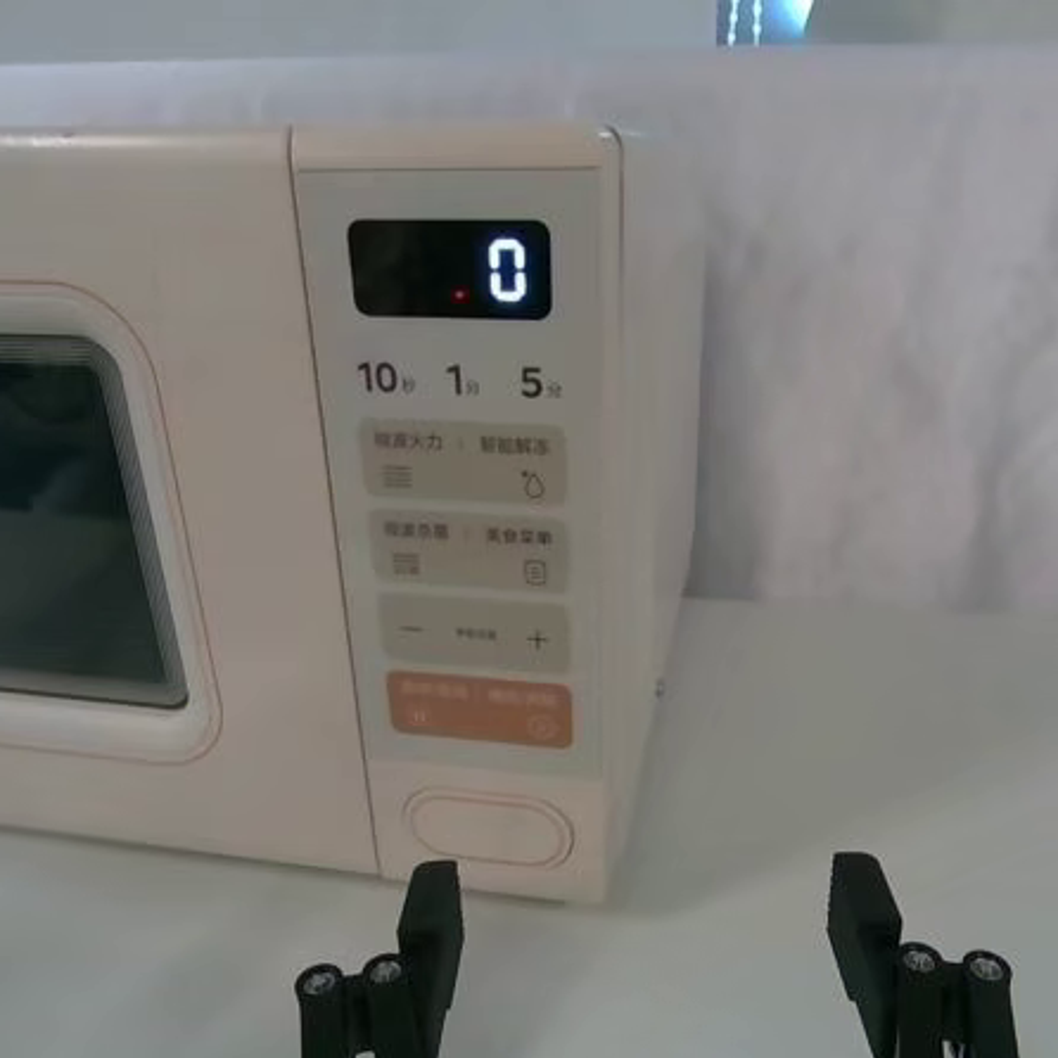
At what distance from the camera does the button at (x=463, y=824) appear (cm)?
~30.8 centimeters

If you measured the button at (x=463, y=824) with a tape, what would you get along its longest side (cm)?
~5.7 centimeters

